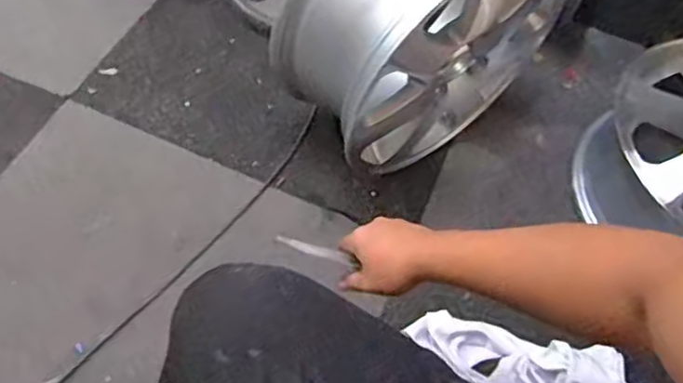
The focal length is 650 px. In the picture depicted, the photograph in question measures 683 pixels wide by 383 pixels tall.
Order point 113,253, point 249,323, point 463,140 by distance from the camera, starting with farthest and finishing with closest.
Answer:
point 463,140
point 113,253
point 249,323

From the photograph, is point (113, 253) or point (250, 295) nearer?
point (250, 295)

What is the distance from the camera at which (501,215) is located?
41.91 inches

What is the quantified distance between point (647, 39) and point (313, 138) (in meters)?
0.868

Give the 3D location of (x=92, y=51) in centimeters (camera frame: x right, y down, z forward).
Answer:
(-42.7, -24.2, 111.4)

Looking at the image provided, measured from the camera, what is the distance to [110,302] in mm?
897

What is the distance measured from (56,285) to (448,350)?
541 mm

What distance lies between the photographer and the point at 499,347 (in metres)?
0.913

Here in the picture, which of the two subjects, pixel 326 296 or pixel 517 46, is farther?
pixel 517 46

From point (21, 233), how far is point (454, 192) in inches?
25.53

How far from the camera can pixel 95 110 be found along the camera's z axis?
1.071 meters

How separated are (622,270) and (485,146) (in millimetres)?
619

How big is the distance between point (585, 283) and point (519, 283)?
6.5 cm

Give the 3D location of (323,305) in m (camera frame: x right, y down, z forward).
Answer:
(-0.012, 0.080, 0.466)

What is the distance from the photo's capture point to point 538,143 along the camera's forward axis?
1.094 meters

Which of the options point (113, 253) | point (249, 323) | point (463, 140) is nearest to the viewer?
point (249, 323)

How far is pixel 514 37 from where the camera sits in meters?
0.993

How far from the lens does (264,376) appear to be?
424 mm

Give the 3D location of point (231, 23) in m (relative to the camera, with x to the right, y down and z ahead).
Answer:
(-0.203, -0.311, 1.188)

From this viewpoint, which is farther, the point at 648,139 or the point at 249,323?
the point at 648,139

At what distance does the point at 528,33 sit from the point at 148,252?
65.5 centimetres

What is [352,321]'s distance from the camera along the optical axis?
46.8cm

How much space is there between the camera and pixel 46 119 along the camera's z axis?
1.057 metres
